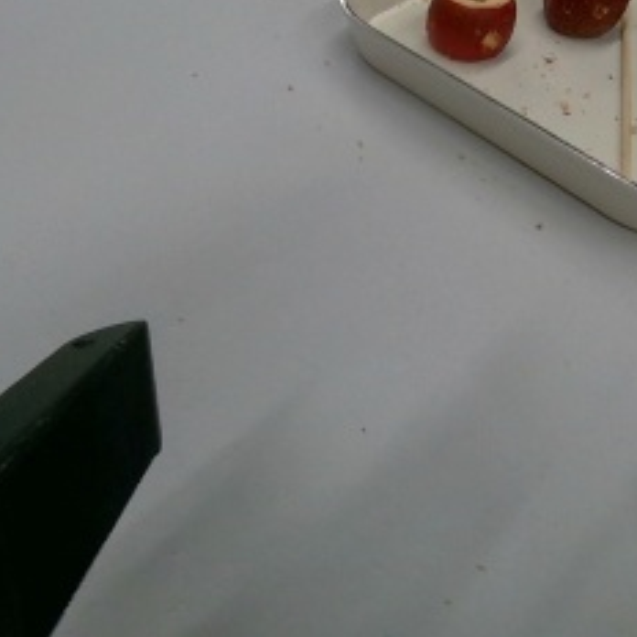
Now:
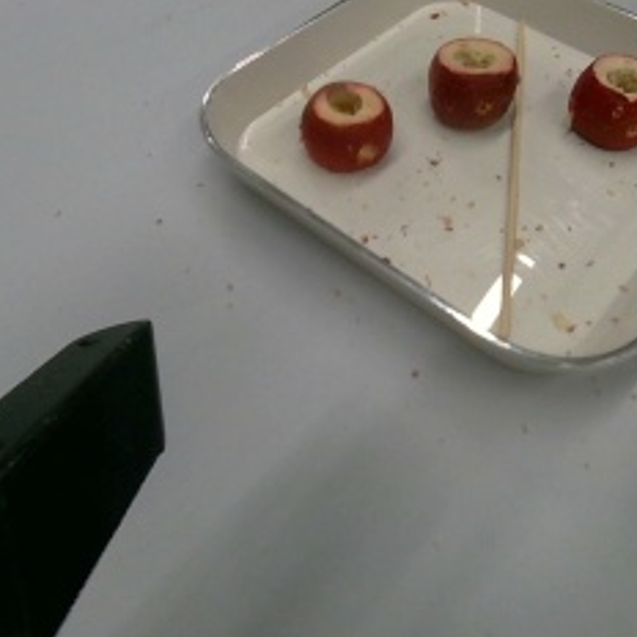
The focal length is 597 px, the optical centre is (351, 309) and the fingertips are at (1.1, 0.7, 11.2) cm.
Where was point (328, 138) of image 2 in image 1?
[457, 22]
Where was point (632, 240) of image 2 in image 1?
out of view
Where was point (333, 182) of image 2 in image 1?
[455, 66]
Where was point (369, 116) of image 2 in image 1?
[498, 3]
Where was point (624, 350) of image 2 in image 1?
out of view
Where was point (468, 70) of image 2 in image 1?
out of view
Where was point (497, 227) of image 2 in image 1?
[612, 116]
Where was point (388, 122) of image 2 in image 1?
[513, 13]
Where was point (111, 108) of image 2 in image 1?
out of view
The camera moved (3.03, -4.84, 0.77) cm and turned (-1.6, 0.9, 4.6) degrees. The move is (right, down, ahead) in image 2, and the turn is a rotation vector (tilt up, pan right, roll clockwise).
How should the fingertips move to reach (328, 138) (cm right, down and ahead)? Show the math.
In image 1: (457, 22)
Lens distortion: small
With the camera's turn undone = (457, 22) rotated by (1.6, -0.9, -4.6) degrees = (425, -5)
Parallax in y = -5 − 138 = -143 px
Pixels from centre = -5 − 309 = -314 px
Depth = (focal length × move down − pixels from centre × move ahead) ÷ parallax = (597 × (-4.84) − (-314) × 0.77) ÷ (-143) = (-2889.48 − (-241.78)) ÷ (-143) = -2647.7 ÷ (-143) = 18.5 cm
Right of the camera = (x − centre x) × depth ÷ focal length = (328 − 351) × 18.5 ÷ 597 = -0.7 cm
Down from the camera = (y − centre y) × depth ÷ focal length = (138 − 309) × 18.5 ÷ 597 = -5.3 cm
From the fingertips = (right, down, depth) − fingertips = (-0.7, -5.3, 18.5) − (1.1, 0.7, 11.2) = (-1.8, -6.0, 7.3) cm
Would closing now pinch that exact spot? no
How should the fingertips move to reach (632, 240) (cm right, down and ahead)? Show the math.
In image 1: out of view, so can't triangulate
Depth by eye ≈ 17.9 cm
Right of the camera = (x − centre x) × depth ÷ focal length = (632 − 351) × 17.9 ÷ 597 = 8.4 cm
Down from the camera = (y − centre y) × depth ÷ focal length = (240 − 309) × 17.9 ÷ 597 = -2.1 cm
From the fingertips = (right, down, depth) − fingertips = (8.4, -2.1, 17.9) − (1.1, 0.7, 11.2) = (7.3, -2.8, 6.7) cm
Would closing now pinch that exact spot? no
